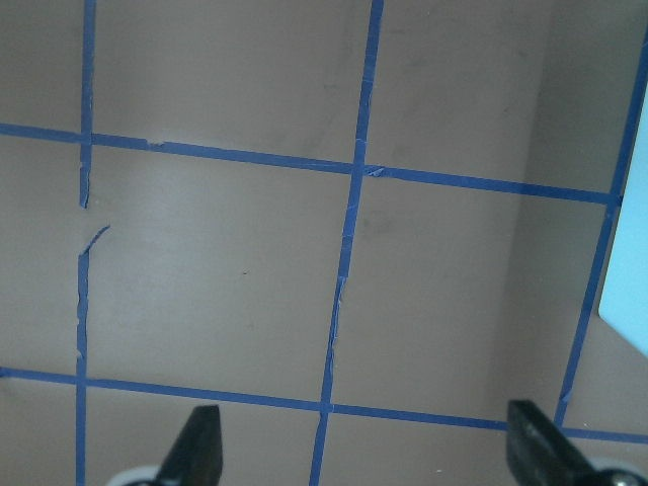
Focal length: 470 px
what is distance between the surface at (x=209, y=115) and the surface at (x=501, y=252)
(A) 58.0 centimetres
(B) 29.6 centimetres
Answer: B
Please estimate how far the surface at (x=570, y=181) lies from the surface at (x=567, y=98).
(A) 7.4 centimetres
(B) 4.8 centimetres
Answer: A
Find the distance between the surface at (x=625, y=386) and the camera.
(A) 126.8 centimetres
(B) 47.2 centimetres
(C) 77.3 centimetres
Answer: B
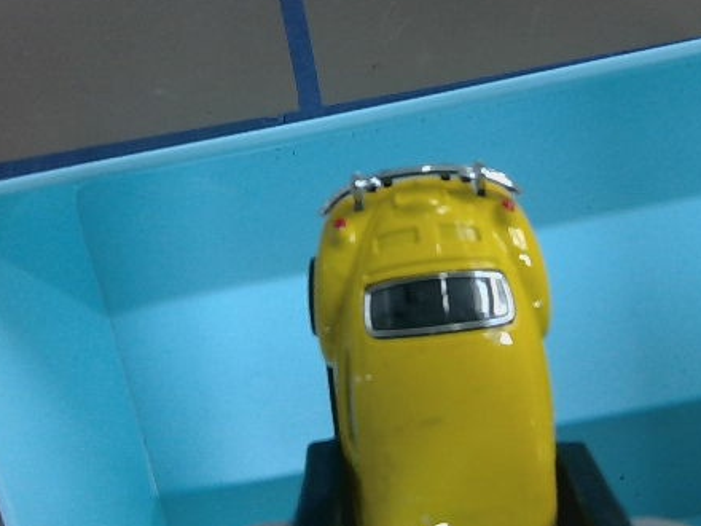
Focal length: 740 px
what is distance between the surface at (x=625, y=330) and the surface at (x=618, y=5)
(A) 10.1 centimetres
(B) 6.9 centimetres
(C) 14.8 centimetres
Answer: C
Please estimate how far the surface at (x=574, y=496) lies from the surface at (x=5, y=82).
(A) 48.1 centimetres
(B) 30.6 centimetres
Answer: B
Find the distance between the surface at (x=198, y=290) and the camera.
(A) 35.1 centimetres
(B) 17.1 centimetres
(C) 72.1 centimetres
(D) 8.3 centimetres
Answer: A
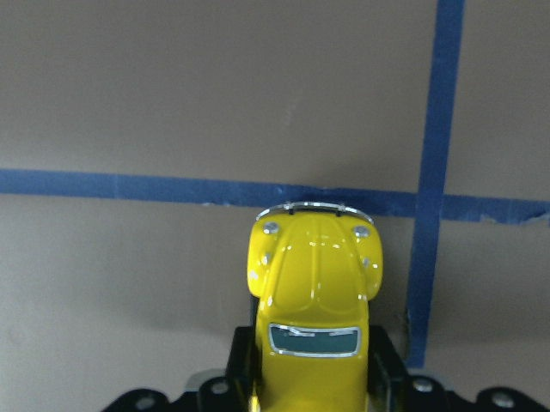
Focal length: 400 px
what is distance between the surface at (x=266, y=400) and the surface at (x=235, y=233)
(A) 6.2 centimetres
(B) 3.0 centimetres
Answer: A
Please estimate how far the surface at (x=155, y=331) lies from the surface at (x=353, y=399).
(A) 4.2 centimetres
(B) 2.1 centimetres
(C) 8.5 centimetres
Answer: C
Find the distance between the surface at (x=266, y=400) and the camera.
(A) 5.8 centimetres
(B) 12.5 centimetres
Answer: B
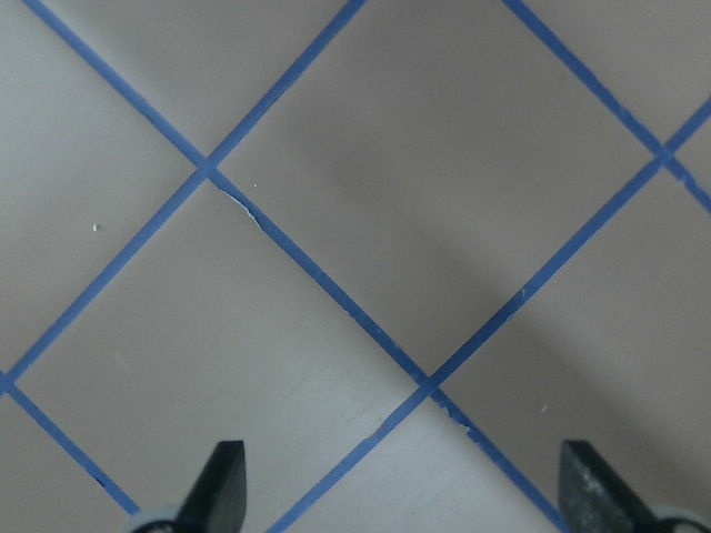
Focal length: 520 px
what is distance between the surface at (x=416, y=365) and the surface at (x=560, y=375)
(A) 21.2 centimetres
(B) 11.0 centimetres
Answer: B
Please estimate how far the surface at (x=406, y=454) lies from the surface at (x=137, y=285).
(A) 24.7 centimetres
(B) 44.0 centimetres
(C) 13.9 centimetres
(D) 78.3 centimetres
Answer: A
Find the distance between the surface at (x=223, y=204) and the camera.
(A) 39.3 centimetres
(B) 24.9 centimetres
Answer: A
